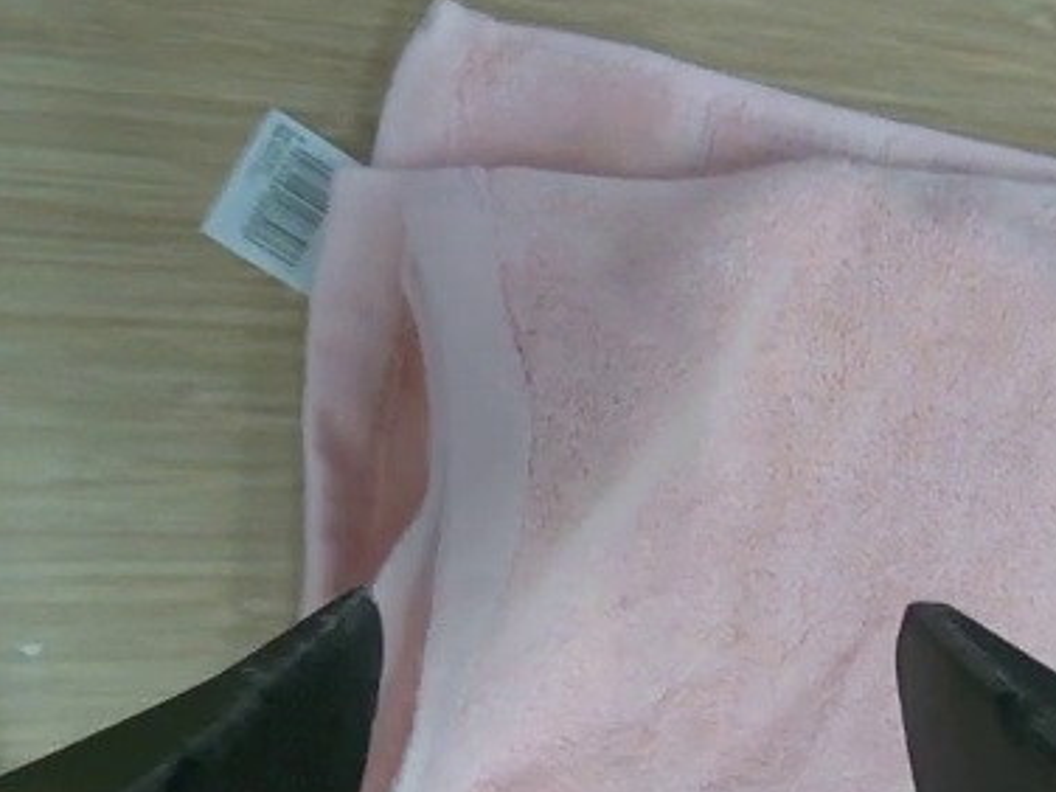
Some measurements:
Operator: What would you say the width of the small white tag near 268,214 is in mm?
Robot: The small white tag near 268,214: about 19 millimetres.
Operator: Report the longest visible dimension of the small white tag near 268,214. In mm, please.
Robot: It's 29 millimetres long.
Operator: Depth to the pink towel near 706,369, please. In mm, please.
Robot: Its depth is about 259 millimetres.
Operator: How far off is the small white tag near 268,214 from the pink towel near 706,369 in mm?
Robot: Around 101 millimetres.
